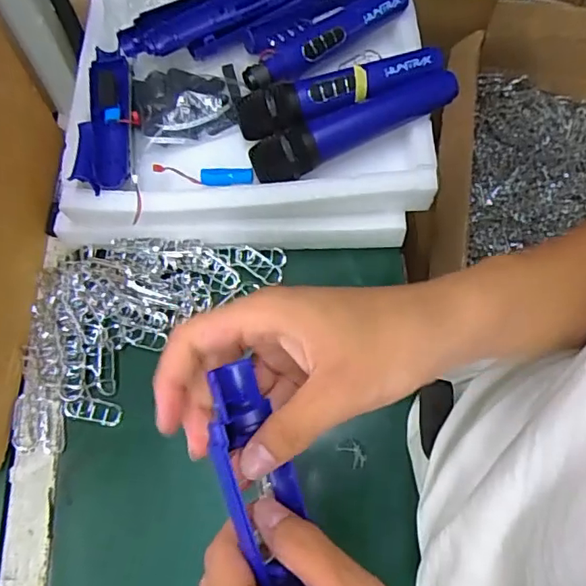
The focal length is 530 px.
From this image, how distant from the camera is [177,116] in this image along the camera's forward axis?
51.9cm

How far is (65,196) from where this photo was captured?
0.501 meters

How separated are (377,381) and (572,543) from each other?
0.116 metres

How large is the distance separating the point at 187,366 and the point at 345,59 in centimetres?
44.1

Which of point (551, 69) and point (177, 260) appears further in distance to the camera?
point (551, 69)

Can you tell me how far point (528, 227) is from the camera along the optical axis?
0.952 metres

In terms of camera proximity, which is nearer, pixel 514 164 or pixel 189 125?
pixel 189 125

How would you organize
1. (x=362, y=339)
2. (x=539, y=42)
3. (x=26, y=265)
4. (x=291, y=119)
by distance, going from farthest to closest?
(x=539, y=42) → (x=26, y=265) → (x=291, y=119) → (x=362, y=339)

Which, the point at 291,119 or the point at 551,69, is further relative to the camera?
the point at 551,69

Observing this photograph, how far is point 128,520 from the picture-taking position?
0.478 meters

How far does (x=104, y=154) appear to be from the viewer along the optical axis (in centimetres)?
50.8

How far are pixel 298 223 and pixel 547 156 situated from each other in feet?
2.230

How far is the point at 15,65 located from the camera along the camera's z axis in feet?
1.766

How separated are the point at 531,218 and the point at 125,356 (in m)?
0.763

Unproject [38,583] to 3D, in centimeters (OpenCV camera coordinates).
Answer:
(-21.6, 24.7, 45.3)

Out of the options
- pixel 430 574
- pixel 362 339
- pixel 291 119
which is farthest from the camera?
pixel 291 119

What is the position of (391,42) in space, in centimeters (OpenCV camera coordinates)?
(10.7, -27.4, 58.2)

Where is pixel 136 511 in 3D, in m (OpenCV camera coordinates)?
(-0.142, 0.198, 0.482)

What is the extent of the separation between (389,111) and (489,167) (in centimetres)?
55.1

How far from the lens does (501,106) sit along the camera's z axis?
986 millimetres

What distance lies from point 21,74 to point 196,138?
19.8cm

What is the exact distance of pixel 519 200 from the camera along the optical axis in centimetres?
96.9

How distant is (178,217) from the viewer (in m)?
0.514
